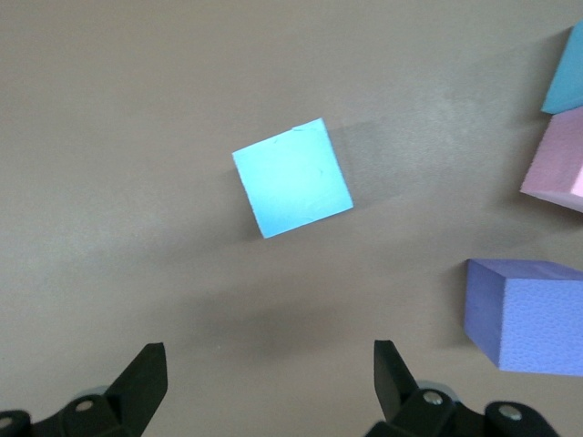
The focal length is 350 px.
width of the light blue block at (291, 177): 6.1 cm
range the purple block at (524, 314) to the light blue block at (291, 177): 16.9 cm
